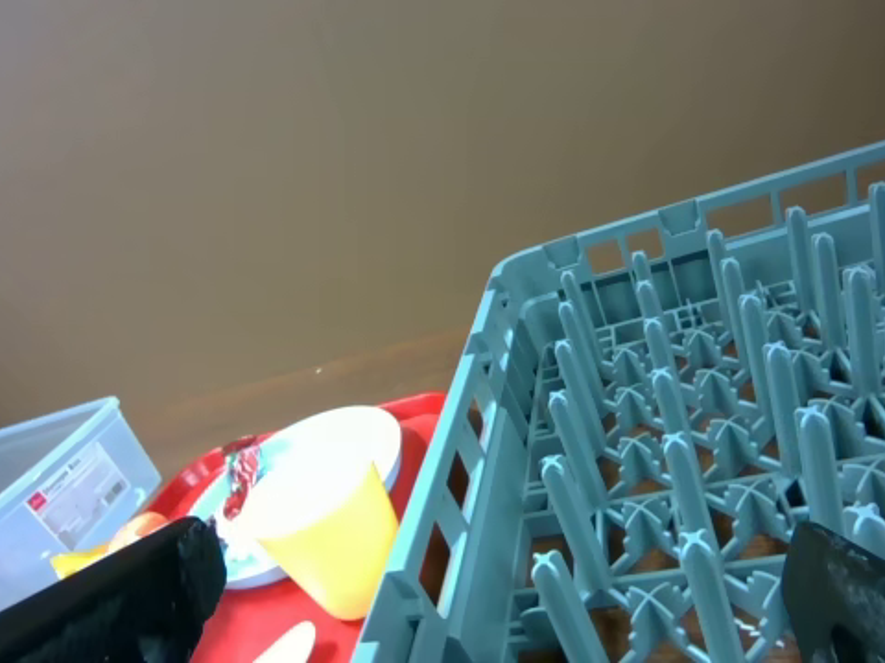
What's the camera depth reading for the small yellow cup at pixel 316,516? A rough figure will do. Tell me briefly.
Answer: 297 mm from the camera.
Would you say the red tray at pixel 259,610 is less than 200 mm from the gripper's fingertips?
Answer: no
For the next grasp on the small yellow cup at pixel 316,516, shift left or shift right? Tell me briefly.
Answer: Left, that's it.
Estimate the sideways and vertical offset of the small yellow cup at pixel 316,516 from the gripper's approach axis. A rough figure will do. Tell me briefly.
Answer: Shift 91 mm to the left and 137 mm down.
